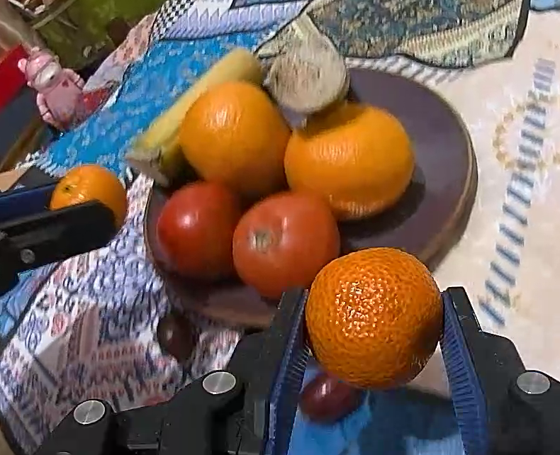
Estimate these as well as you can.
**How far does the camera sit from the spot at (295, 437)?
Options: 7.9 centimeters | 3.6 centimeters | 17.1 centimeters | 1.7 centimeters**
17.1 centimeters

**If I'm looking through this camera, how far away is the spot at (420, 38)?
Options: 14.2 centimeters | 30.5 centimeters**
30.5 centimeters

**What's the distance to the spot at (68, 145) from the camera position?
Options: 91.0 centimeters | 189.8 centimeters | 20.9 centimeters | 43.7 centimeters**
43.7 centimeters

